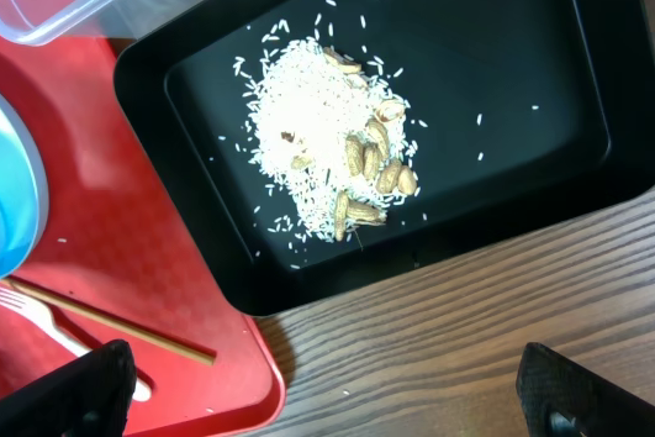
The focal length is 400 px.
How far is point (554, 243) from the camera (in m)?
0.265
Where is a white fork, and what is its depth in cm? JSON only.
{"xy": [10, 299], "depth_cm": 35.2}
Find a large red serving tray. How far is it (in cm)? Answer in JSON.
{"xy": [127, 266], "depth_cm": 32.4}
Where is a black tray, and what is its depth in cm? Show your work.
Position in the image: (500, 53)
Edges: (162, 180), (647, 26)
Span in the image = sqrt((647 - 162)^2 + (180 - 26)^2) = 509 px
Real span ≈ 27.3 cm
Depth = focal length * real span / span in the image = 400 * 27.3 / 509 = 21.5 cm
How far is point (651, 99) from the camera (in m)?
0.201
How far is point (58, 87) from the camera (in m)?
0.285
